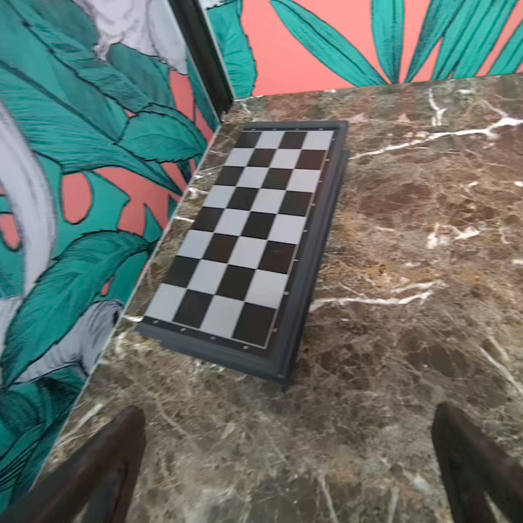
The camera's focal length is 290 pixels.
Operator: What's the lateral misalignment of the black-and-white chessboard at (x=228, y=307) relative to the jaws? I need it in cm.
Robot: left: 4.1cm
Operator: How far must the jaws travel forward to reach the level of the black-and-white chessboard at (x=228, y=307)? I need it in cm.
Robot: around 12.5cm
